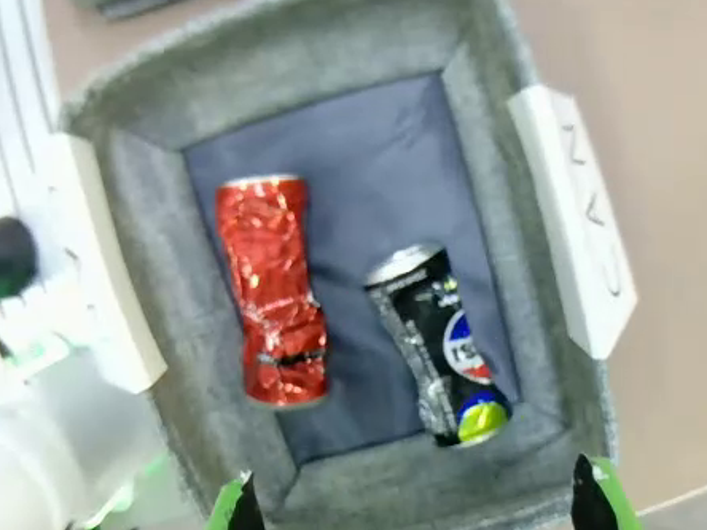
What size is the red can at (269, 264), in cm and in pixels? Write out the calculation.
Real size ≈ 12.3 cm
Endpoints: (258, 176), (288, 407)
Apparent size = √((288 - 258)² + (407 - 176)²) = 233 px
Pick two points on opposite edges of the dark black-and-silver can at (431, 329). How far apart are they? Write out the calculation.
Real size ≈ 11.5 cm
Endpoints: (398, 251), (479, 441)
Apparent size = √((479 - 398)² + (441 - 251)²) = 207 px
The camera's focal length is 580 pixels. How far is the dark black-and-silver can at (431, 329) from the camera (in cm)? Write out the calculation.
Depth = focal length × real size / apparent size = 580 × 11.5 / 207 = 32.2 cm
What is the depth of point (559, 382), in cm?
34.2
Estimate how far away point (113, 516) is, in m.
0.514
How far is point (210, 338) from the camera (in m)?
0.340
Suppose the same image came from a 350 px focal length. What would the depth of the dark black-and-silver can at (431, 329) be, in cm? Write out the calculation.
Depth = focal length × real size / apparent size = 350 × 11.5 / 207 = 19.4 cm
